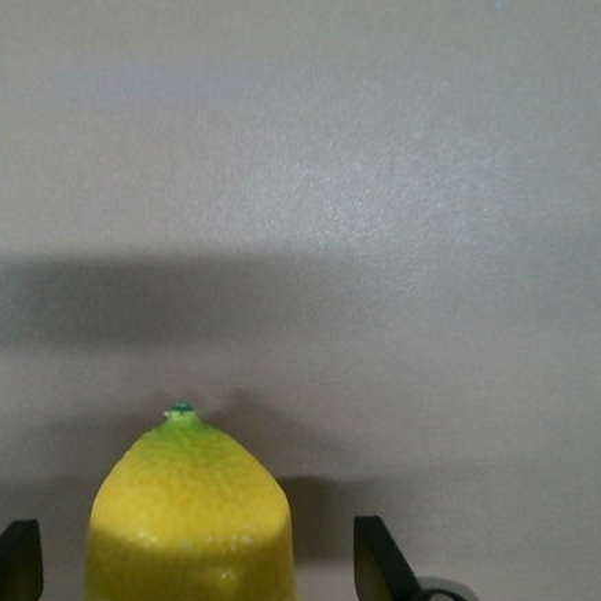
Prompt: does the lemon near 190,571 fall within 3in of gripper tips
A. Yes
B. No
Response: A

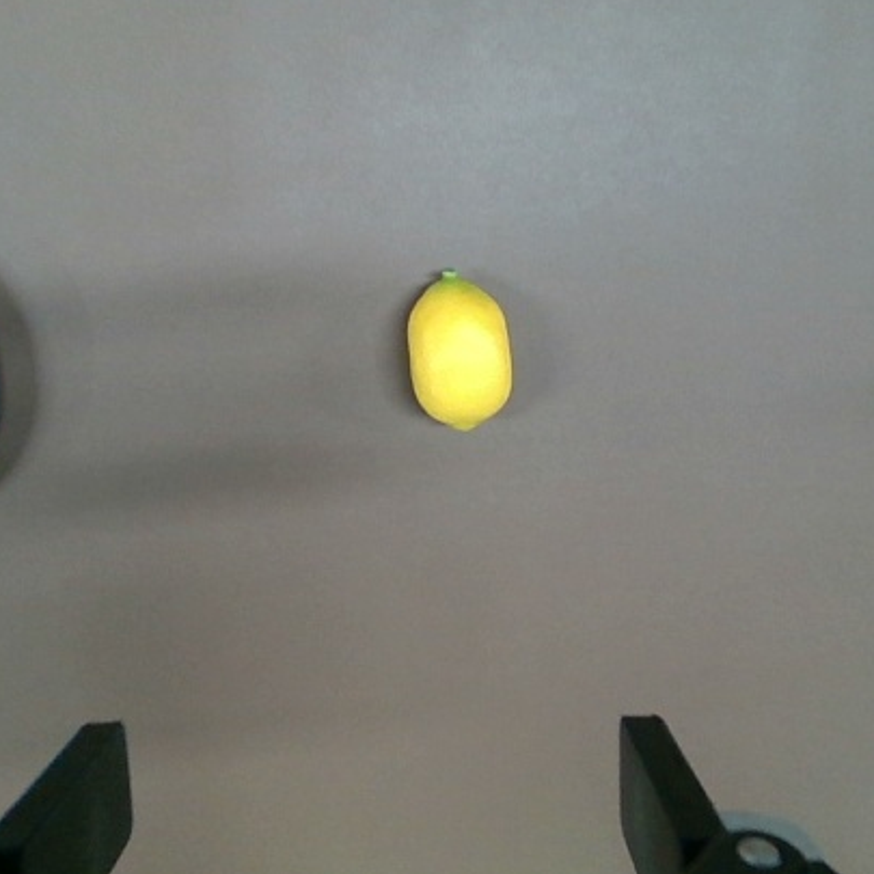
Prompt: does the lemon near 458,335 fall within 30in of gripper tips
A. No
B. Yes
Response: B

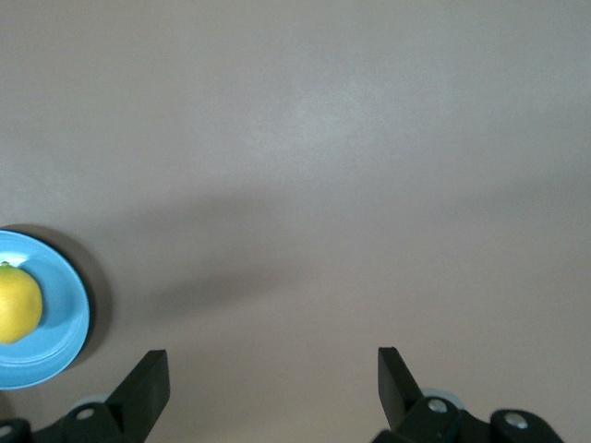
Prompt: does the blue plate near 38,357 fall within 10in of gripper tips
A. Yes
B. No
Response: B

